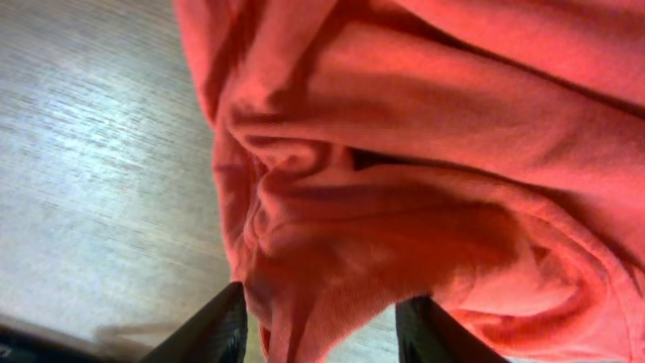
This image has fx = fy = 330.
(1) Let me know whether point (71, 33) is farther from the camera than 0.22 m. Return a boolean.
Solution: false
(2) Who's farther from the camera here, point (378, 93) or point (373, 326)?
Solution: point (373, 326)
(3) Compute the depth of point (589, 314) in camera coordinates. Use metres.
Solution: 0.120
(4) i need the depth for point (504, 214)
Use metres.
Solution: 0.112
